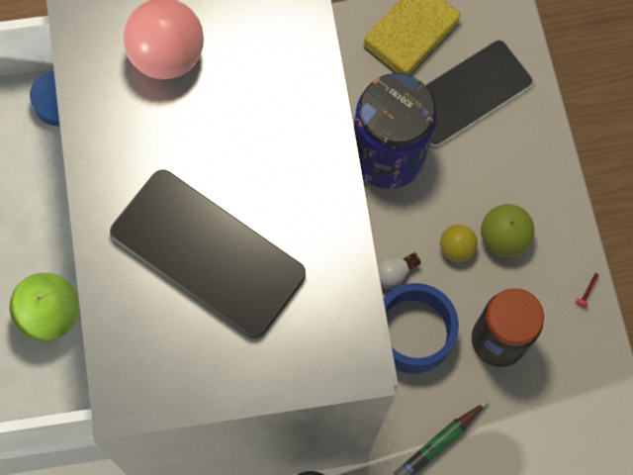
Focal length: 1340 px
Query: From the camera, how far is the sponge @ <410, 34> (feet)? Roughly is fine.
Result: 5
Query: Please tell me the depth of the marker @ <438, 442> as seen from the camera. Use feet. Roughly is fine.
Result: 5
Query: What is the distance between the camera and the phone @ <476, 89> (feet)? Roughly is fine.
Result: 5
